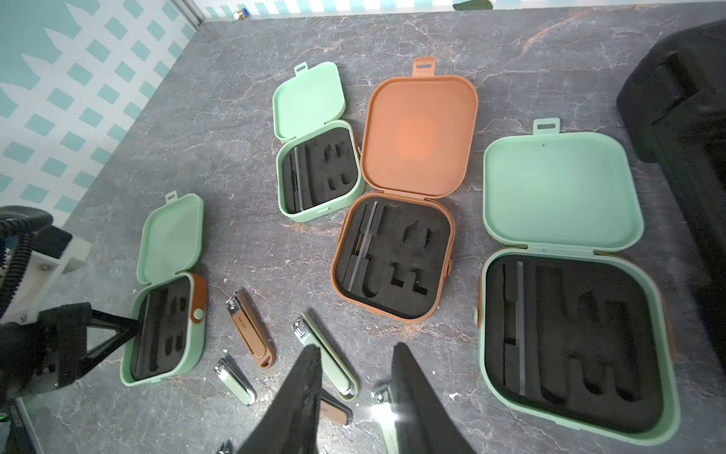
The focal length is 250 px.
closest to claw, the brown-handled clipper near (245, 320) or the mint-handled clipper near (308, 333)	The mint-handled clipper.
